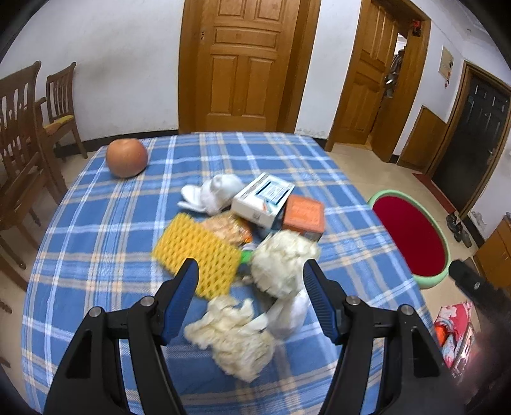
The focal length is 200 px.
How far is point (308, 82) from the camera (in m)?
1.273
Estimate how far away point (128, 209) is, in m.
0.237
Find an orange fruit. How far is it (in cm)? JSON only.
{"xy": [126, 158], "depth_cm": 25.5}
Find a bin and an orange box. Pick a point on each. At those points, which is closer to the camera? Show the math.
Bin: pixel (412, 243), depth ≈ 39.7 cm
Orange box: pixel (303, 215), depth ≈ 20.5 cm
Depths: 20.5 < 39.7
Closer to the camera: orange box
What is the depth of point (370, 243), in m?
0.244
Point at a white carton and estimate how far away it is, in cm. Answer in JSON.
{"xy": [263, 198], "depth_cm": 21.8}
